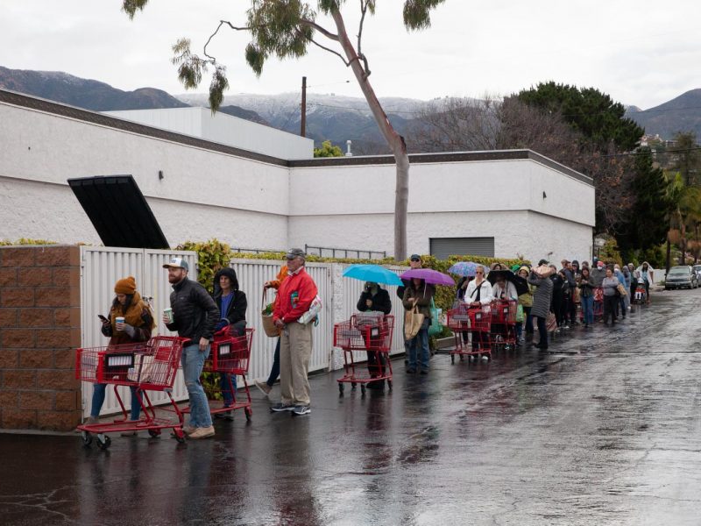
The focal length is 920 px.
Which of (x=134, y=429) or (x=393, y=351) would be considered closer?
(x=134, y=429)

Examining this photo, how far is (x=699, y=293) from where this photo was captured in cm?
5271

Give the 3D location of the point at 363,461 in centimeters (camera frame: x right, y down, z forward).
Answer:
(12, 188, 875)

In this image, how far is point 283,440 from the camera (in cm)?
997

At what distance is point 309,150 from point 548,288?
104ft

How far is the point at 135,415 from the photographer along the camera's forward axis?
10411 mm

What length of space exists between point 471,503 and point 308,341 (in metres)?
4.94

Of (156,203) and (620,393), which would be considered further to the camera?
(156,203)

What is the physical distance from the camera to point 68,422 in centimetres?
1051

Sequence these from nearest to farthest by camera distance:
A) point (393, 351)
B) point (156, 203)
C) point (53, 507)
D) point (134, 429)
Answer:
point (53, 507) → point (134, 429) → point (393, 351) → point (156, 203)

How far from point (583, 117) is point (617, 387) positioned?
48974 mm

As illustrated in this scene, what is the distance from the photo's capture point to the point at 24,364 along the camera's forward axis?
10.7 m

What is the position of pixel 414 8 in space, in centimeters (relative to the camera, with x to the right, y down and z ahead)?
(174, -698, 2526)

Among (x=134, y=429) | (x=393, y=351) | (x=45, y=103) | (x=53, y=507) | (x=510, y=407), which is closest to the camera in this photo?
(x=53, y=507)

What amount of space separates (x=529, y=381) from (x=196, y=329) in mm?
6697

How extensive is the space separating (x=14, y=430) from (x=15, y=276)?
5.90 feet

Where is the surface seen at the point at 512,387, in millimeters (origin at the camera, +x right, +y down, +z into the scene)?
(2485, 1906, 14159)

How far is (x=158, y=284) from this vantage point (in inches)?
473

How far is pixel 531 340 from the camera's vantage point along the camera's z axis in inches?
873

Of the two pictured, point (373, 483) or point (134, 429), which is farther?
point (134, 429)

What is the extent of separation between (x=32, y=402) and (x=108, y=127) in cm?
1616

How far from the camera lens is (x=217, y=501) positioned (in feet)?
23.8

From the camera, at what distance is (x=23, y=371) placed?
35.3ft
